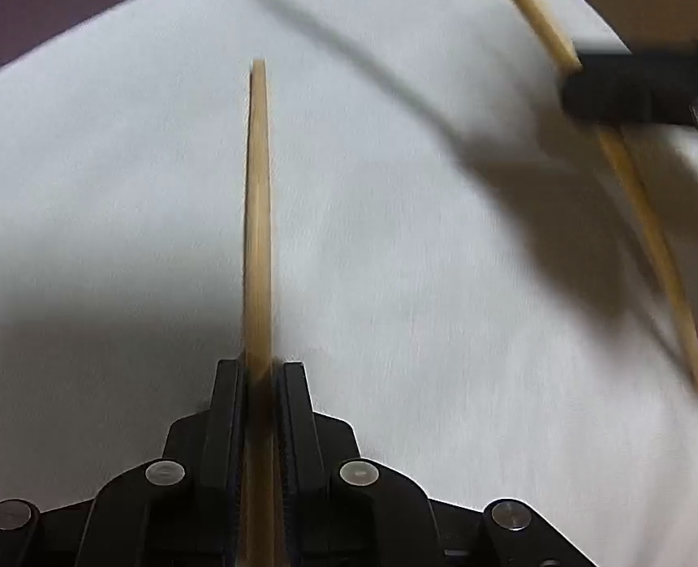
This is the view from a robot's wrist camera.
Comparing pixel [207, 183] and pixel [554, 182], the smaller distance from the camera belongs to pixel [207, 183].
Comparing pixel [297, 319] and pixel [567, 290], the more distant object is pixel [567, 290].
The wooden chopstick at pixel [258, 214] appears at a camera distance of 14.5 centimetres.
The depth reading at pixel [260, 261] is 14.0 centimetres.
